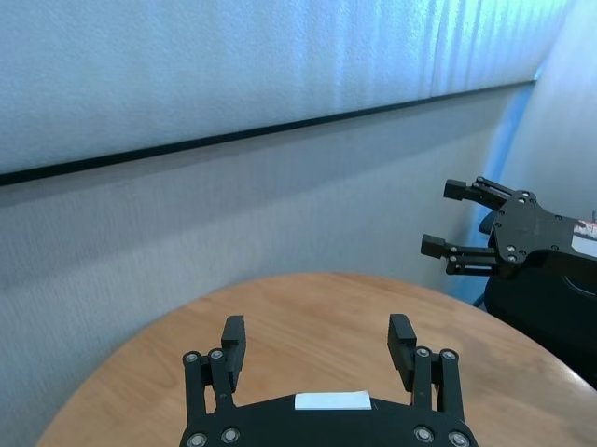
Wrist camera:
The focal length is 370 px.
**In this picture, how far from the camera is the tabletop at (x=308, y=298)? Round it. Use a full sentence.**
Relative to the camera, the tabletop at (x=308, y=298) sits at a depth of 56 centimeters.

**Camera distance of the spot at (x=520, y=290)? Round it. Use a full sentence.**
The camera is separated from the spot at (x=520, y=290) by 108 centimeters.

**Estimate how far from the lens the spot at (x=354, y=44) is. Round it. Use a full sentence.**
The spot at (x=354, y=44) lies at roughly 59 centimeters from the camera.

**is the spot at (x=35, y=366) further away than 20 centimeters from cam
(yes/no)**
yes

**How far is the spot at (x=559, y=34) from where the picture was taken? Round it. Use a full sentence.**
Relative to the camera, the spot at (x=559, y=34) sits at a depth of 112 centimeters.

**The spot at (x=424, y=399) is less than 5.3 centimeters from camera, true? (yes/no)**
no

